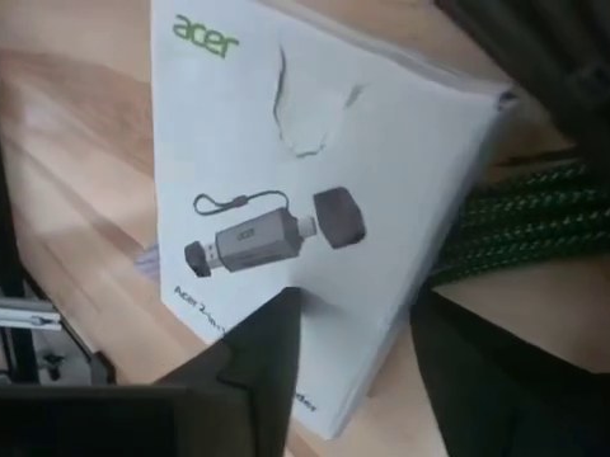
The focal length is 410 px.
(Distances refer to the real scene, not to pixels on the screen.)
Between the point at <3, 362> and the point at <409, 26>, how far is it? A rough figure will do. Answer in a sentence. The 3D distance between the point at <409, 26> and the point at <3, 362> comes to 26 inches.
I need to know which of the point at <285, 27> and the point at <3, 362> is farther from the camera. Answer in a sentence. Of the point at <285, 27> and the point at <3, 362>, the camera is farther from the point at <3, 362>.
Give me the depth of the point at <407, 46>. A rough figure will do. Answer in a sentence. From the lens, the point at <407, 46> is about 4 inches away.
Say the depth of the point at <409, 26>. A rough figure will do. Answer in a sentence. The z-distance from the camera to the point at <409, 26> is 4 inches.
